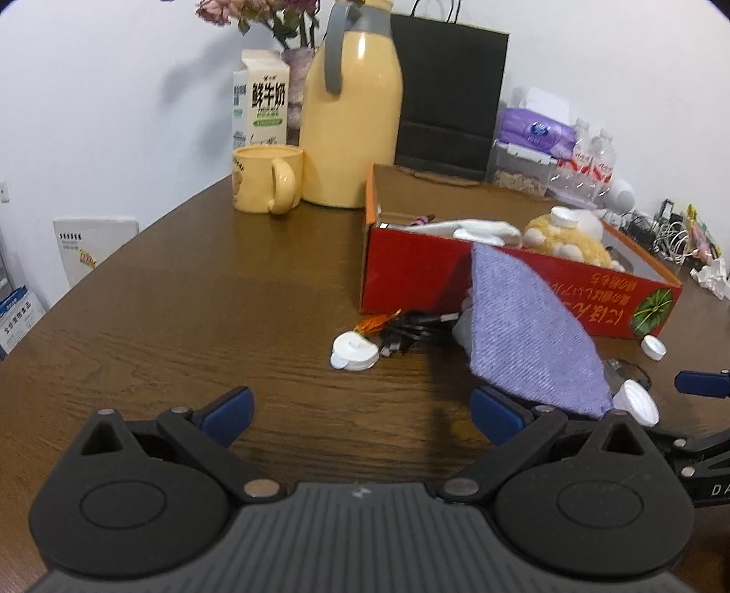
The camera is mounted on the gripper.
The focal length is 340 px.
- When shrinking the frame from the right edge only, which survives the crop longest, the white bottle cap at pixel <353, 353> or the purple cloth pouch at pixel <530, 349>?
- The white bottle cap
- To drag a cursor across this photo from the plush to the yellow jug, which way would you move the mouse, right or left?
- Left
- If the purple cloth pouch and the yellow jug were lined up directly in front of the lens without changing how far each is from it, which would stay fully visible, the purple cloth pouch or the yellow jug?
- The purple cloth pouch
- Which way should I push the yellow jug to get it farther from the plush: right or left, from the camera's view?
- Left
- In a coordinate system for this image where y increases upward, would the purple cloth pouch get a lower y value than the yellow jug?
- Yes
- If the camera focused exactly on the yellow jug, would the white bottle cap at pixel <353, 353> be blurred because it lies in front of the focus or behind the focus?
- In front of the focus
